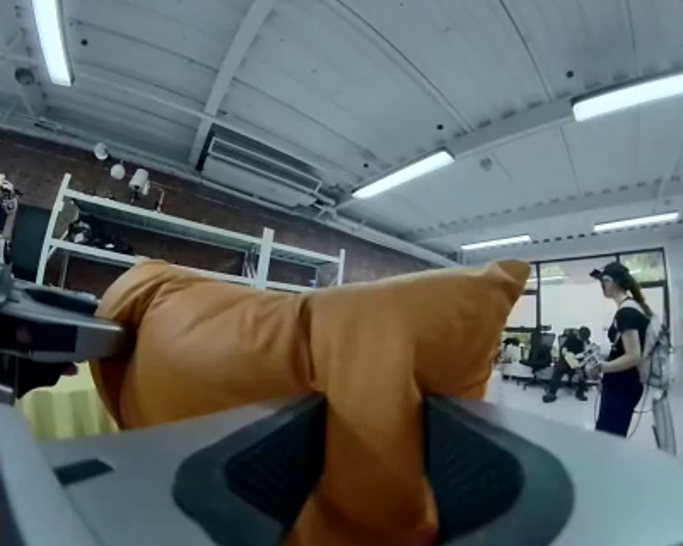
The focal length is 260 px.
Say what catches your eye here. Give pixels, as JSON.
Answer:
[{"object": "orange pillow", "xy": [342, 369]}]

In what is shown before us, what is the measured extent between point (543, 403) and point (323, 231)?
4046 millimetres

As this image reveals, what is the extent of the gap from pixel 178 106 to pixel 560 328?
5.647 meters

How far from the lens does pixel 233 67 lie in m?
1.366

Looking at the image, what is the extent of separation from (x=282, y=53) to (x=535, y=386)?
5.523 meters

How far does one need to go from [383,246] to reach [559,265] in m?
3.095

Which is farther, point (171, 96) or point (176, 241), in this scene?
point (176, 241)

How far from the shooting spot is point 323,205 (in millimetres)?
3278

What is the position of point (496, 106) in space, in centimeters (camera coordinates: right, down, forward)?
(118.4, -132.5, 157.3)

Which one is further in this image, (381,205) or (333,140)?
(381,205)

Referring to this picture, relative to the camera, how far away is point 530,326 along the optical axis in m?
3.860

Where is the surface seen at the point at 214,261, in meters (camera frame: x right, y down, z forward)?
(-1.446, -0.118, 2.826)

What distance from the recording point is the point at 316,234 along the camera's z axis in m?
3.659

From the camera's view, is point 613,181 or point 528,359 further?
point 528,359

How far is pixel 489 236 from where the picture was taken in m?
3.852

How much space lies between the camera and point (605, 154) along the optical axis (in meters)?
1.625

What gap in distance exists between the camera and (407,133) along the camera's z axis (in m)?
2.131

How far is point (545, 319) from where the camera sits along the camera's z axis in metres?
3.509
